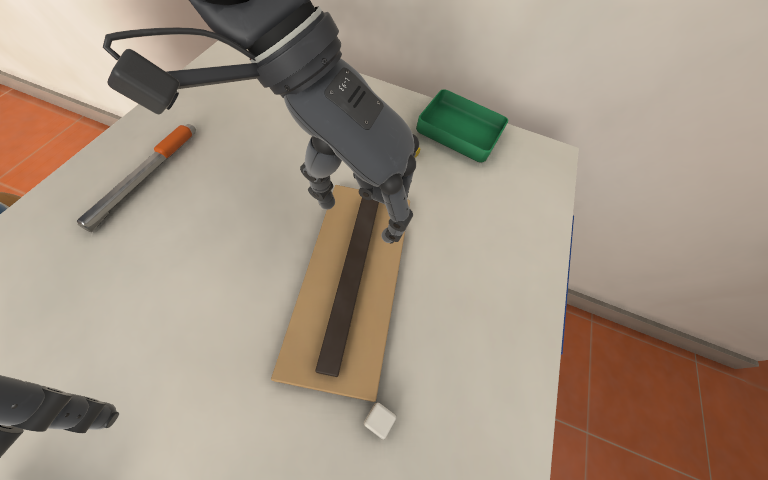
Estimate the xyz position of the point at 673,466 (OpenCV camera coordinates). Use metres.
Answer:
(0.936, 0.732, 1.000)

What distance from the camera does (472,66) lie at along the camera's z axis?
0.651 m

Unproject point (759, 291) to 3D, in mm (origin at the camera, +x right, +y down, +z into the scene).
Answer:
(1041, 143, 858)

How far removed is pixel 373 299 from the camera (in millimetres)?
366

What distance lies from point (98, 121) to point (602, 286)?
7.336 feet

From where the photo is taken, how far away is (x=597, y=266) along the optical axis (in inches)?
40.11

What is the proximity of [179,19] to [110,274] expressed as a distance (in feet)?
2.669

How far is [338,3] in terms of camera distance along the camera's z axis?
646mm

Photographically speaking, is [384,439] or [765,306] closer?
[384,439]

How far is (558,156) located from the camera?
1.753 ft

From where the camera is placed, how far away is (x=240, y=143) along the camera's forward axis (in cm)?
47.5

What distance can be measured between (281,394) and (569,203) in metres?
0.482

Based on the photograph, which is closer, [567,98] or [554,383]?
[554,383]

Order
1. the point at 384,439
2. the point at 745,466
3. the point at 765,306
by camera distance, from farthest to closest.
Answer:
the point at 745,466
the point at 765,306
the point at 384,439

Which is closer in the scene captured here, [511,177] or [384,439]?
[384,439]

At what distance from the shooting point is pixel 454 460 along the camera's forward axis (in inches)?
12.14

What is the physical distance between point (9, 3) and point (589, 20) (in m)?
1.709

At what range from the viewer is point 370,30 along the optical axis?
0.667m

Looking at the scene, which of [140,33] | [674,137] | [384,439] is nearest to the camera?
[140,33]

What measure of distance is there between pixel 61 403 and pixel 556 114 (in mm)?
823

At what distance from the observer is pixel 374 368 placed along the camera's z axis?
0.329m

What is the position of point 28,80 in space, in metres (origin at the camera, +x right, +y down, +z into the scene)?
(-1.606, -0.721, 1.398)

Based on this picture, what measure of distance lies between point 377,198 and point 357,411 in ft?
0.720
